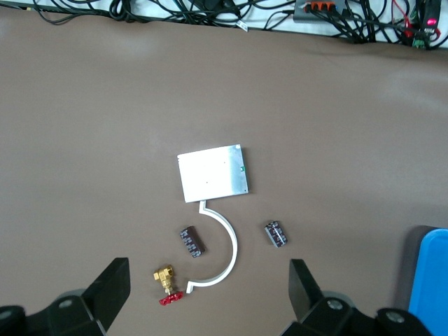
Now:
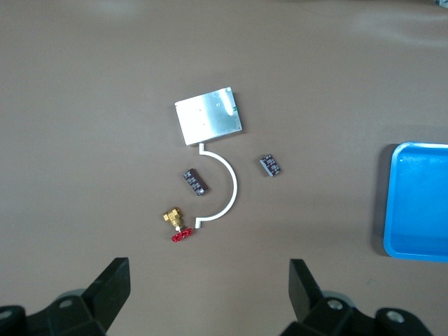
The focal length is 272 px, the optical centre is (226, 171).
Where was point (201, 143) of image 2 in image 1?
[202, 201]
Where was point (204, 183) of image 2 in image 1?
[202, 244]
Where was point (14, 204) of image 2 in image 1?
[3, 240]
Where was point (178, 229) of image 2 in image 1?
[167, 291]
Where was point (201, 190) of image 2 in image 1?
[198, 253]
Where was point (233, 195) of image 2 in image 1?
[232, 261]
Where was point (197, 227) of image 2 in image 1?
[188, 292]
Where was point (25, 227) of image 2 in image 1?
[11, 265]
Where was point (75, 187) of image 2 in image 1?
[67, 230]
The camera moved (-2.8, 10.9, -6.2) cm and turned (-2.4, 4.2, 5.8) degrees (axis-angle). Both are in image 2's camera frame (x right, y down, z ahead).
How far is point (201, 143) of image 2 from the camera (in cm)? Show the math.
Same point in image 1: (202, 201)
Lens distortion: small
Corrected for the turn = (202, 201) rotated by (2.4, -4.2, -5.8) degrees = (185, 193)
Parallax in y = 193 - 143 = 50 px
Pixels from centre = 193 - 171 = 22 px
Depth = (focal length * move down - pixels from centre * move ahead) / parallax = (272 * 10.9 - 22 * (-6.2)) / 50 = (2964.8 - (-136.4)) / 50 = 3101.2 / 50 = 62.0 cm
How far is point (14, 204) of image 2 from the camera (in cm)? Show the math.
Same point in image 1: (3, 240)
Lens distortion: small
Corrected for the turn = (3, 240) rotated by (2.4, -4.2, -5.8) degrees = (-21, 256)
Parallax in y = 256 - 204 = 52 px
Pixels from centre = 256 - 171 = 85 px
Depth = (focal length * move down - pixels from centre * move ahead) / parallax = (272 * 10.9 - 85 * (-6.2)) / 52 = (2964.8 - (-527)) / 52 = 3491.8 / 52 = 67.2 cm
